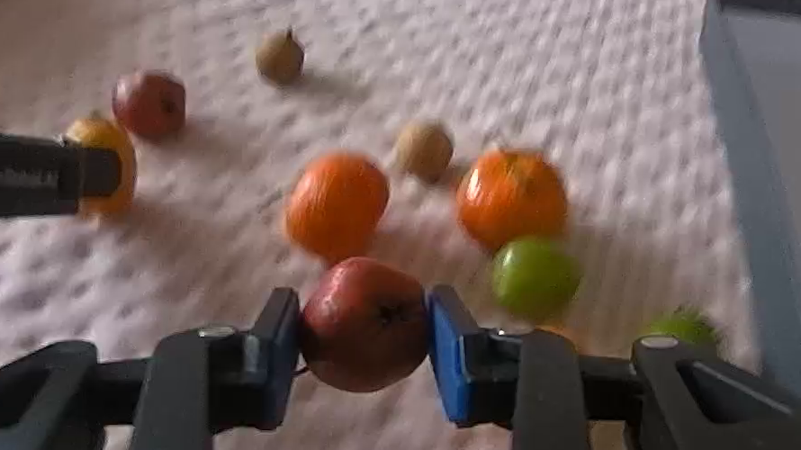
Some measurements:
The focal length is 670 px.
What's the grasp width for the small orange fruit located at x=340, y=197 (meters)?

Roughly 0.031 m.

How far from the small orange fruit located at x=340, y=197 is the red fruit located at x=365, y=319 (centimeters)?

It comes to 10.3 cm.

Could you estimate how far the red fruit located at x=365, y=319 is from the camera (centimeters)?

Somewhere near 12.5 cm.

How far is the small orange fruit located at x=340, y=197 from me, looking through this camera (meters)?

Close to 0.226 m.

